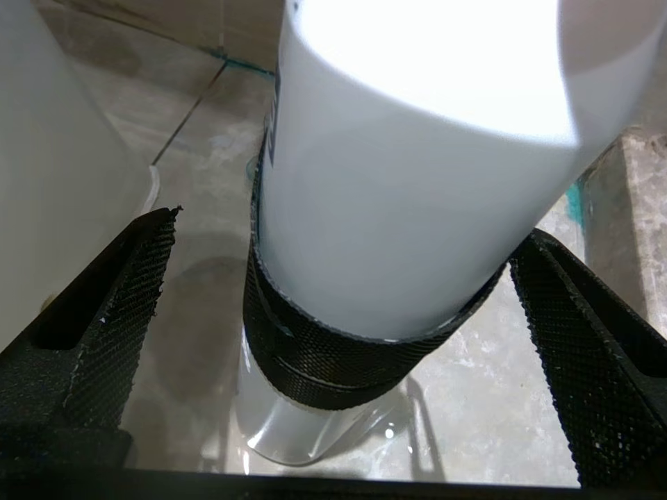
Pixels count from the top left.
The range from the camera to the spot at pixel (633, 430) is 7.5 cm.
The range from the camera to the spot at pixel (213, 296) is 30.4 cm.
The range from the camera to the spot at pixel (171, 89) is 40.0 cm.
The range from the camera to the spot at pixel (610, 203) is 36.5 cm.
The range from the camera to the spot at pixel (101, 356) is 7.7 cm.
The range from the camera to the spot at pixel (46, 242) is 21.7 cm.
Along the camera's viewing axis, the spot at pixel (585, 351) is 8.9 cm out.
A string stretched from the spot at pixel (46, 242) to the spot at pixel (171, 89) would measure 23.2 cm.
